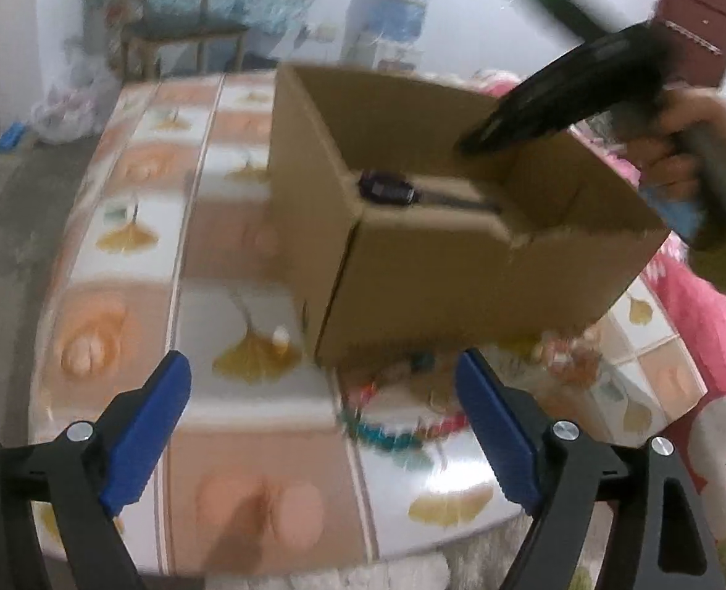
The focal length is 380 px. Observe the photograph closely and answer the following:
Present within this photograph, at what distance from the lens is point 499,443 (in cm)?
8.4

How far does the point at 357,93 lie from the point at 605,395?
34.0 cm

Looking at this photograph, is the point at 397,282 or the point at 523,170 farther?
the point at 523,170

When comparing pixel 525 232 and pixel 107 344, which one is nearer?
pixel 107 344

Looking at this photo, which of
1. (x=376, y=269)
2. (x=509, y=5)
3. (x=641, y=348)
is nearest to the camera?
(x=376, y=269)

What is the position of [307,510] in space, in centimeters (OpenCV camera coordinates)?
(-2.4, 10.6, 16.3)

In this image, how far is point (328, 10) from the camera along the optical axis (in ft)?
4.808

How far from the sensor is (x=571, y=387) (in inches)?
10.01

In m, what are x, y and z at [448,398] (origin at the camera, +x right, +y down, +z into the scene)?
(0.054, 0.065, 0.227)

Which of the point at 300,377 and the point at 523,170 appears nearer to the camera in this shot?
the point at 300,377

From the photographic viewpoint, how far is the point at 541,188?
0.383m

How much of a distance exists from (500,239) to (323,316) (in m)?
0.090

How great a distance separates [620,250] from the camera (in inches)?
8.69

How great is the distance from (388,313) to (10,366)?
2.621 feet

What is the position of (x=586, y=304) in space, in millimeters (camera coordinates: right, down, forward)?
(184, 12, 274)

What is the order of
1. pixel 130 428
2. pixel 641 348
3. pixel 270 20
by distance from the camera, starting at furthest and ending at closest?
pixel 270 20
pixel 641 348
pixel 130 428

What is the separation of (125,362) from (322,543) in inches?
5.63

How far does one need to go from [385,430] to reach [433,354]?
0.063m

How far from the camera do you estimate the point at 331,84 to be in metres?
0.299

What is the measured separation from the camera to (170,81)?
0.445 m

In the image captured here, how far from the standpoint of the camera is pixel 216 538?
0.462 ft

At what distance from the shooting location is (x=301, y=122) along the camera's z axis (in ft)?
0.659

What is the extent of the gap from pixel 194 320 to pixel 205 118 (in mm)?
290
